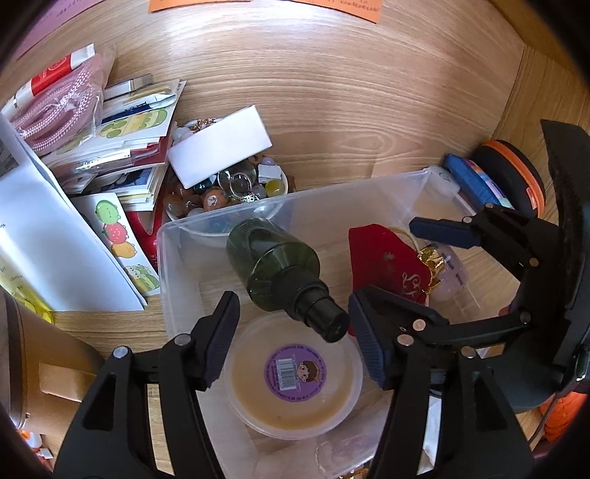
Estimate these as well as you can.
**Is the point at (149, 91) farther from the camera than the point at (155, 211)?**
No

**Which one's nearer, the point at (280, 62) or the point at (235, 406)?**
The point at (235, 406)

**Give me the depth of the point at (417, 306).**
Around 10.5 centimetres

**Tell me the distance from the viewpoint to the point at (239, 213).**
Around 14.3 centimetres

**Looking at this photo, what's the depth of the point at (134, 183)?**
Around 10.9 centimetres

